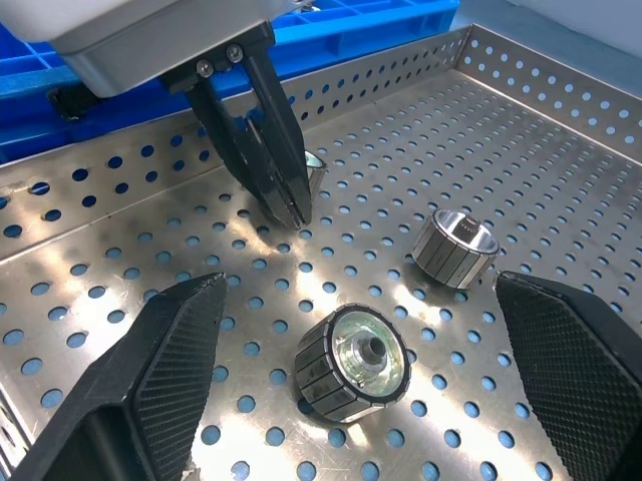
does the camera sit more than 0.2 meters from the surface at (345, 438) no
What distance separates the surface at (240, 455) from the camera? 0.133 meters
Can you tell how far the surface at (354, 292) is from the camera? 0.188 meters
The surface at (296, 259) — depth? 0.195 meters
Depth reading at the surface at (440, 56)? 0.361 meters
